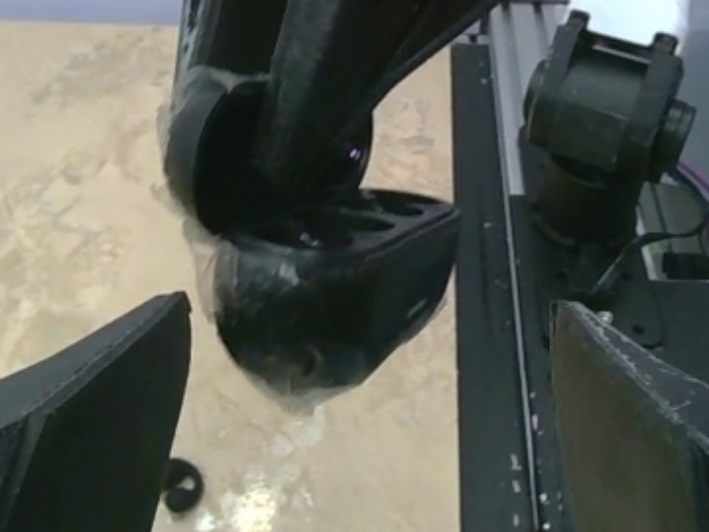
I want to know how far the spot at (343, 497) is from the camera. Answer in meters. Tell me briefly. Answer: I'd estimate 0.395m.
What's the distance from my viewpoint to the spot at (290, 266) (meters)? Tell me briefly. Answer: Roughly 0.104m.
Is it more than 0.7m from the camera to the spot at (538, 115)? Answer: no
Which object, the spot at (101, 363) or the spot at (615, 107), has more distance to the camera? Tell me briefly. Answer: I'd go with the spot at (615, 107).
checking depth order, the spot at (142, 424) or the spot at (501, 79) nearer the camera? Tell me briefly. Answer: I'd say the spot at (142, 424).
What is the true 3D distance from the spot at (501, 79) to the spot at (343, 497) (meters)? Tell me briefly. Answer: About 0.376m apart.
Can you estimate how far the spot at (615, 107) is from the spot at (142, 424) (meters)? Tell me briefly. Answer: Around 0.327m, point to point.
